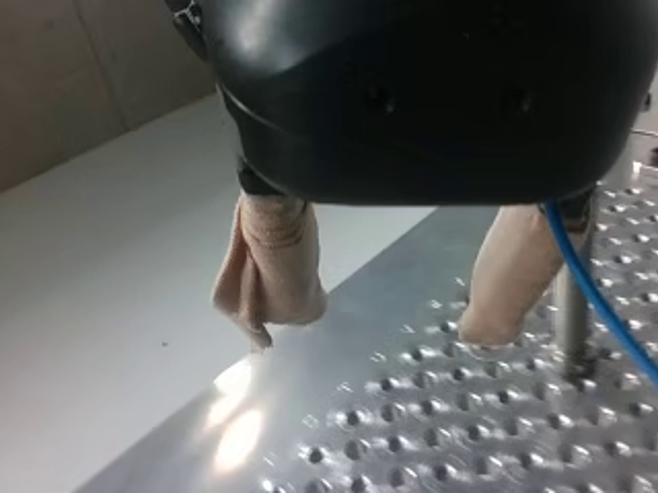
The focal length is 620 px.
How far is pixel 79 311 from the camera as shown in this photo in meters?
1.52

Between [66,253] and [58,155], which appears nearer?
[66,253]

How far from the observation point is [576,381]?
0.742ft

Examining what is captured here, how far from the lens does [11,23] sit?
211.1 cm

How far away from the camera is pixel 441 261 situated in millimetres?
303

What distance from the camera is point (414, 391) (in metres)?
0.24

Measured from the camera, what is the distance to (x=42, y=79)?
2.22 metres

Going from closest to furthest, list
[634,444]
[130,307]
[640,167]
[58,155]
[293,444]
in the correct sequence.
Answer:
[634,444], [293,444], [640,167], [130,307], [58,155]

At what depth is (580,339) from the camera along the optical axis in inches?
8.80

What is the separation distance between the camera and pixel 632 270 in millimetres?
273

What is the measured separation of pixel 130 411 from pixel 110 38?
161.7 centimetres

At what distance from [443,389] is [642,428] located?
70mm

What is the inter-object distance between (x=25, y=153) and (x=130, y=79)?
47.5 cm

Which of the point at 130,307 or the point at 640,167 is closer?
the point at 640,167

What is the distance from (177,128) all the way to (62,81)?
1.345 feet

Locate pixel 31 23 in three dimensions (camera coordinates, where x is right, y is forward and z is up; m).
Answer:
(-0.978, 2.153, 0.735)

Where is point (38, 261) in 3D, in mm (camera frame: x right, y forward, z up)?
(-788, 1752, -43)

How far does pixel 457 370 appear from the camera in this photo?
242mm

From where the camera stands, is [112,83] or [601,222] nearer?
[601,222]

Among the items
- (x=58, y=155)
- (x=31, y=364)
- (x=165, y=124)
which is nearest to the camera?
(x=31, y=364)

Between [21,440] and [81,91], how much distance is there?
148.3cm

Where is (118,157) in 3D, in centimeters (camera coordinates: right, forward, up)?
(-74.2, 227.2, 31.5)

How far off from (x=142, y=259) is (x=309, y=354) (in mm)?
1475
